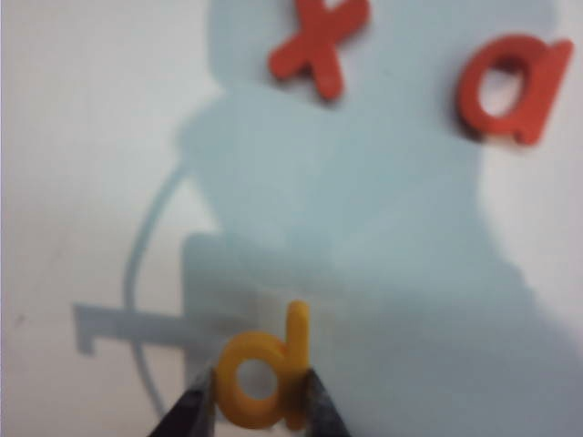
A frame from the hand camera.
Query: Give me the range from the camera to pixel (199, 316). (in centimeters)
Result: 12.9
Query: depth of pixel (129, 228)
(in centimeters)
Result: 12.7
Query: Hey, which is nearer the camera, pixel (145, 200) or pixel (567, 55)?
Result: pixel (567, 55)
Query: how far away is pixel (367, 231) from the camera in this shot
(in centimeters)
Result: 11.2
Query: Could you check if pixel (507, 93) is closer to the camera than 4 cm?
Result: no
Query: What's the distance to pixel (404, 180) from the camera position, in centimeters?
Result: 10.7
